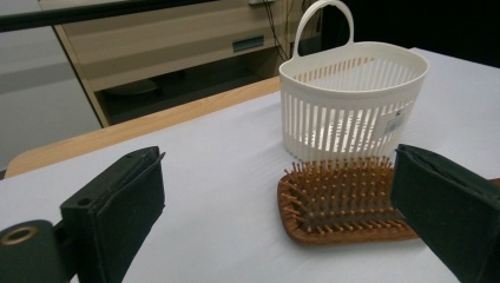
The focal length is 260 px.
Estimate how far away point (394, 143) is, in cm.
28.7
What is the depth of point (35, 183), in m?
0.299
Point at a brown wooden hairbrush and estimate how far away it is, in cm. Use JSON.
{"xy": [337, 210], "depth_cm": 21.5}
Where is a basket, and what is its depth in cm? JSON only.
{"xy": [337, 96], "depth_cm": 22.3}
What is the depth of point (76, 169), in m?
0.316
